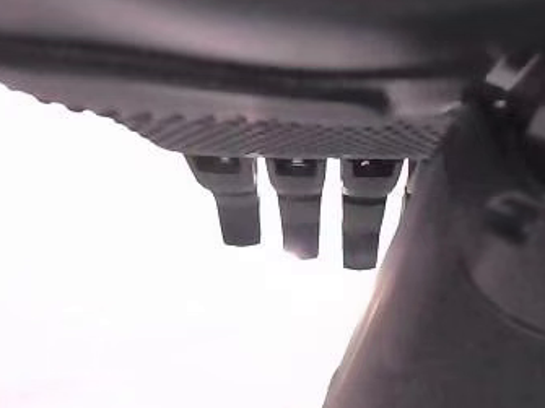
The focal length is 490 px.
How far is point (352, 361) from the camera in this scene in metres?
0.073

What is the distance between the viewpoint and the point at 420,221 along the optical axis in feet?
0.195

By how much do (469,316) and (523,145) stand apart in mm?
21

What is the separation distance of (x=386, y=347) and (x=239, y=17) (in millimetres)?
44

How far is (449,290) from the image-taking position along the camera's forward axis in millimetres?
57

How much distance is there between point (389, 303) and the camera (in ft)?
0.209

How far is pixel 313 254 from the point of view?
174mm

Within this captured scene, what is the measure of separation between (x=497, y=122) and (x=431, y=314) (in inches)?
0.93

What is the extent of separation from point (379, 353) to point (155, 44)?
4.6 cm

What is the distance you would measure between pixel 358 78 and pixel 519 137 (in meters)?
0.018

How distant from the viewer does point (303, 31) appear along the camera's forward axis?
51 millimetres

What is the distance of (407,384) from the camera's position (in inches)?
2.52

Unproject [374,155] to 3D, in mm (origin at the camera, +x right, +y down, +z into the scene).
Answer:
(19, -9, 93)

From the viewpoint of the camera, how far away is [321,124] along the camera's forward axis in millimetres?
69

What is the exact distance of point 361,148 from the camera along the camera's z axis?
3.46 inches

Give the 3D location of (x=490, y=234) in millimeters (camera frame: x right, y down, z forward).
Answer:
(24, 3, 52)

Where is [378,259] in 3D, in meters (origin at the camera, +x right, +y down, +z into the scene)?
(0.033, 0.017, 0.151)
